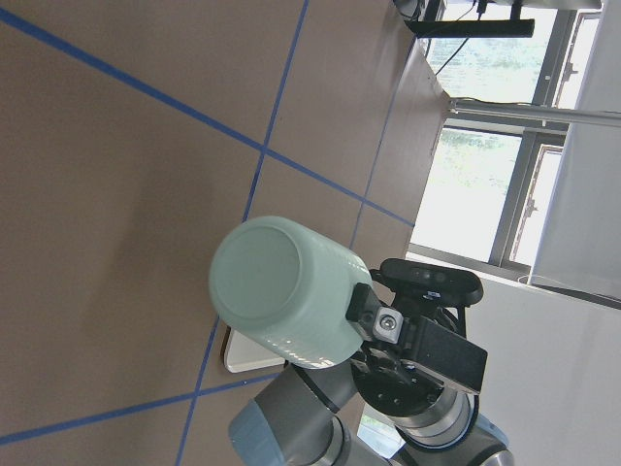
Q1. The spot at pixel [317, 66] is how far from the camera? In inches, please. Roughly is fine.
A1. roughly 30 in

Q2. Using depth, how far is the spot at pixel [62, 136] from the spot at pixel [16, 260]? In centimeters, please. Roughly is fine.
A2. roughly 13 cm

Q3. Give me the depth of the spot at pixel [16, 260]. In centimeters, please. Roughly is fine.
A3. roughly 44 cm

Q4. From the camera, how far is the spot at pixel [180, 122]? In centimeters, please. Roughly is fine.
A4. roughly 56 cm

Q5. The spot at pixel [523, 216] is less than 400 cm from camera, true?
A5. yep

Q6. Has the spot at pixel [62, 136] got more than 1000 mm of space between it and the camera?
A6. nope

